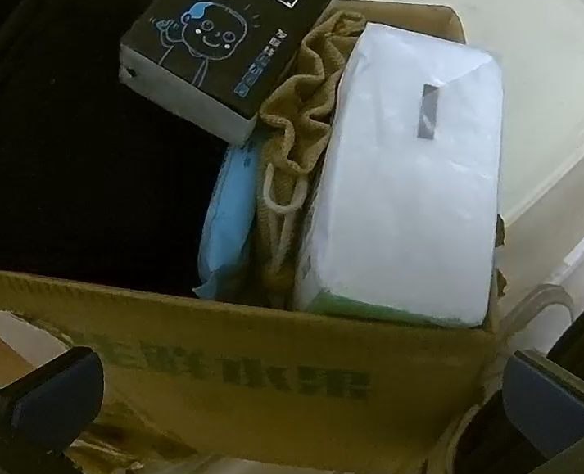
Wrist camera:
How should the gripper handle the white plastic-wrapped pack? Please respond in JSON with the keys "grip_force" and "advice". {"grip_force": "gentle", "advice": "Grasp the pack by its opposite sides and lift it slowly, so that the wrapping is not torn or the contents crushed."}
Assess if the spot at pixel [247, 372] is at a larger distance from the camera than the spot at pixel [334, 322]. (yes/no) yes
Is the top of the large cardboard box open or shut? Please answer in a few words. It is open.
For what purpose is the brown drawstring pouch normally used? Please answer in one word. Storage
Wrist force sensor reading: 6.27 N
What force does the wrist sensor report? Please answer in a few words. 6.27 N
Camera-to-corrugated cardboard box near [233, 367] range? 203 millimeters
